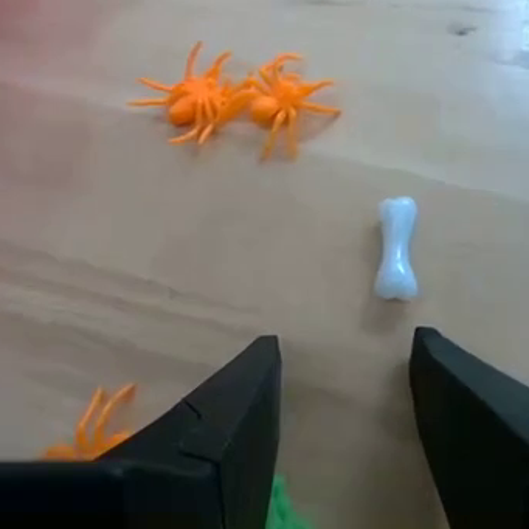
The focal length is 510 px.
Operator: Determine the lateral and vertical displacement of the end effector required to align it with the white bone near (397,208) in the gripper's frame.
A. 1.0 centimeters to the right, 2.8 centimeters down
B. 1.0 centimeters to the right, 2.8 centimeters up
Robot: B
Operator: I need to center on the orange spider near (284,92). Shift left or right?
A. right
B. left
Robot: B
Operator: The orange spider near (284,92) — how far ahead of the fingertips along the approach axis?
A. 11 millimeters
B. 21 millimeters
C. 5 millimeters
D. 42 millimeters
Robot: D
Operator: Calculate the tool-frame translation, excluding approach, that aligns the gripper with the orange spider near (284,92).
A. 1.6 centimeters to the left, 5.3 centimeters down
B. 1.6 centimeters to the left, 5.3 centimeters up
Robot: B
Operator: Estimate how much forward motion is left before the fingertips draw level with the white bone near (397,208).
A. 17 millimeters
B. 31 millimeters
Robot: A
